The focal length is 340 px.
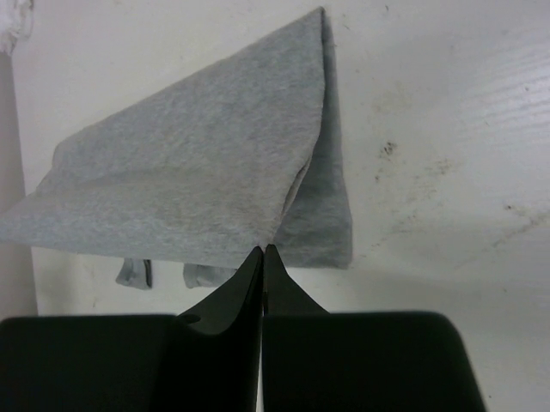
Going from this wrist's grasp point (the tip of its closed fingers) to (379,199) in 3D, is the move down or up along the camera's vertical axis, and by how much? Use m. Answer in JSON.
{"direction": "up", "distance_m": 0.025}

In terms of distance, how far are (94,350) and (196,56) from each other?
313mm

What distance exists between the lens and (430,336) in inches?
1.27

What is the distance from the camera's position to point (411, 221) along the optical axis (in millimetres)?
193

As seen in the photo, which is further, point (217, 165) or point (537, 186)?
point (217, 165)

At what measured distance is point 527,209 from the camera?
158mm

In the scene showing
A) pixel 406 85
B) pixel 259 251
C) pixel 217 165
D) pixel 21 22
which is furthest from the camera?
pixel 21 22

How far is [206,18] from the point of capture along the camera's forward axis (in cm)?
28.9

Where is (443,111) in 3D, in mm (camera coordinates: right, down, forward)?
(88, -52, 178)

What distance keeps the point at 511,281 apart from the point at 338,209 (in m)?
0.101

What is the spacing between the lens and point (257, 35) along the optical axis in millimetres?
255

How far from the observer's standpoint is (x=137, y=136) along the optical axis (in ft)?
1.118

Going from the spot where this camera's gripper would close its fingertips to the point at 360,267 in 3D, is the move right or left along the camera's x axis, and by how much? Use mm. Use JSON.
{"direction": "right", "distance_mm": 58}

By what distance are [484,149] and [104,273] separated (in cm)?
45.6

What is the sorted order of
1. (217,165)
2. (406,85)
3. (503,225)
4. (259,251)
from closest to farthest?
(259,251) → (503,225) → (406,85) → (217,165)

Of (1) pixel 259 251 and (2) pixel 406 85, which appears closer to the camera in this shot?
(1) pixel 259 251

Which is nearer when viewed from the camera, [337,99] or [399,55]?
[399,55]

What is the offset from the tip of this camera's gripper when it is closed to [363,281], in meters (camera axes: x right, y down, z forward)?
(0.060, 0.027, 0.065)

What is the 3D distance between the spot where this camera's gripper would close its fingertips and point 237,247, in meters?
0.054

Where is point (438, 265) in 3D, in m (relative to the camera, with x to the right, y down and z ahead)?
(0.089, 0.031, 0.185)

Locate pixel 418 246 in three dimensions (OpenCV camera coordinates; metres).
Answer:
(0.081, 0.021, 0.191)

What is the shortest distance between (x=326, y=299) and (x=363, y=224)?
0.200 ft

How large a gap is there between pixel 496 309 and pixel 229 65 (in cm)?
24.6

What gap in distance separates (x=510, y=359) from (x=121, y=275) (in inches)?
15.28

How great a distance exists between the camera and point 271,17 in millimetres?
245

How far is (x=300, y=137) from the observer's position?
0.747ft

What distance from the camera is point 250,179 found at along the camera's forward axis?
0.244 meters
